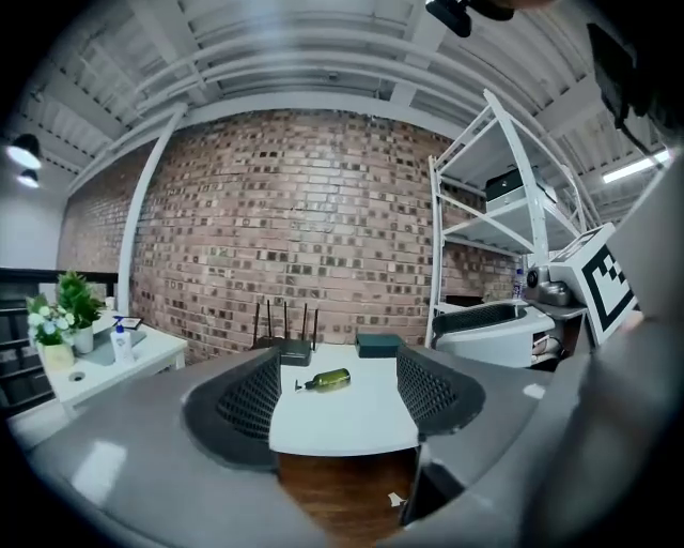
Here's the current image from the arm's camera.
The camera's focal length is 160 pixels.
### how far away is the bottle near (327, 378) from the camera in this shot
About 0.448 m.

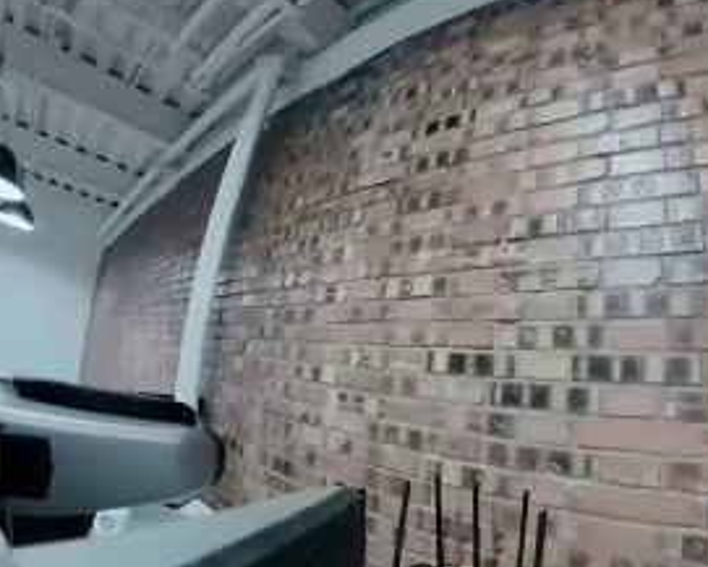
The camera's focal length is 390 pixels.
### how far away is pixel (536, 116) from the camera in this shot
About 0.838 m.

